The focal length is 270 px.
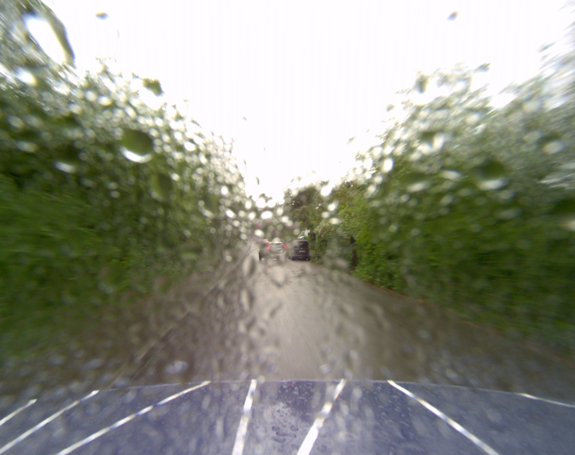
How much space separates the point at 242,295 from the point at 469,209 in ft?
20.6

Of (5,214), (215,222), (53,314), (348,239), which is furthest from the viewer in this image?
(215,222)

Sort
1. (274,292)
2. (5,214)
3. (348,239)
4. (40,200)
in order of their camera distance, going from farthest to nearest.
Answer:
1. (348,239)
2. (274,292)
3. (40,200)
4. (5,214)

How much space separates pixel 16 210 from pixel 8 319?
180 cm

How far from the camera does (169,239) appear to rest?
29.3 ft

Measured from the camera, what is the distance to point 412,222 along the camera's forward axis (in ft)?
27.2

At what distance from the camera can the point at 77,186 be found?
19.3ft

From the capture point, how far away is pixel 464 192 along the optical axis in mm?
5815

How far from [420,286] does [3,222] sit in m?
7.92

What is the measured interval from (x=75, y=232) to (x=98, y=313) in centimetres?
161

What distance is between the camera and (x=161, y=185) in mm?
6743

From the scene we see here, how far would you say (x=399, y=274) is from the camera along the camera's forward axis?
7.59 metres

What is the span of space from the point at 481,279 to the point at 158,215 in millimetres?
7916

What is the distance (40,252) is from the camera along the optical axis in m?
3.17

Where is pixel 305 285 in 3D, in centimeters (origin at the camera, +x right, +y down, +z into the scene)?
(60, 215, 979)

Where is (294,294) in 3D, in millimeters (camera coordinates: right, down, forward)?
(179, 2092, 8175)

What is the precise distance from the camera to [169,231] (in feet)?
29.3

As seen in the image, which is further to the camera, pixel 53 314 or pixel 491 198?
pixel 491 198

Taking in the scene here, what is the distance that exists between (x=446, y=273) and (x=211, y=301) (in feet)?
19.7

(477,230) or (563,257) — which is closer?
(563,257)

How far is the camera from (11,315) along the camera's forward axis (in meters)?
3.24

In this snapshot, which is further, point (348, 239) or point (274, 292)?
point (348, 239)

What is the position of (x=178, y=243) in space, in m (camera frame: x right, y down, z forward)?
(-4.25, 0.64, 9.82)
